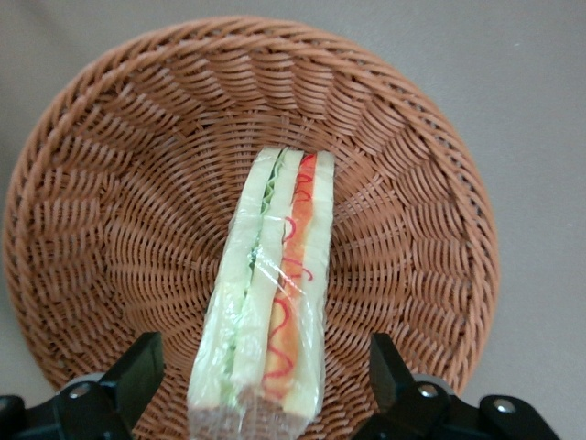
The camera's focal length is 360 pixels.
distance from camera to the reddish-brown wicker basket near (101, 184)?
Answer: Approximately 24 cm.
From the camera's point of view, is the spot at (57, 168) or the spot at (503, 313) farther away?
Answer: The spot at (503, 313).
The reddish-brown wicker basket near (101, 184) is how far from the spot at (503, 313)?
Answer: Approximately 30 cm.
Please report the distance between the lens and the spot at (113, 225).
Answer: Approximately 25 cm.
Is it the spot at (211, 133) or the spot at (81, 90) that's farther from the camera?
Answer: The spot at (211, 133).
